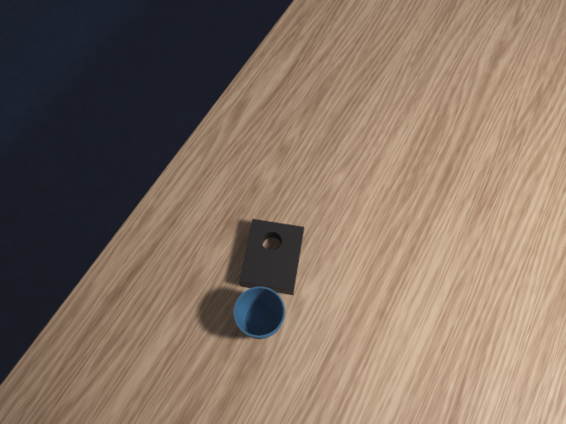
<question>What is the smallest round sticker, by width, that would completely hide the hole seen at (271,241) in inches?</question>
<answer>1.2</answer>
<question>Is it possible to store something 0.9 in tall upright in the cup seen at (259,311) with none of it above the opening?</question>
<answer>yep</answer>
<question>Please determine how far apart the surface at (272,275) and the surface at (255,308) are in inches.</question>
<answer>2.1</answer>
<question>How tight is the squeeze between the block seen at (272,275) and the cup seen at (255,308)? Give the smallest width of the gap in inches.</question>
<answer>0.5</answer>
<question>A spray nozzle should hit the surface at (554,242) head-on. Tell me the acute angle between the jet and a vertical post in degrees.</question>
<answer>0</answer>
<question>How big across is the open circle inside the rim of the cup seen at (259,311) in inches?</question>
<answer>2.5</answer>
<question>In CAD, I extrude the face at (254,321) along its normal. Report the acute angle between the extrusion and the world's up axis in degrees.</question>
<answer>0</answer>
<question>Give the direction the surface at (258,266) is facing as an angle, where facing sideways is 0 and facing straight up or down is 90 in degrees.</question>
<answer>90</answer>
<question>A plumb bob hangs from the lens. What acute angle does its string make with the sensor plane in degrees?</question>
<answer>65</answer>
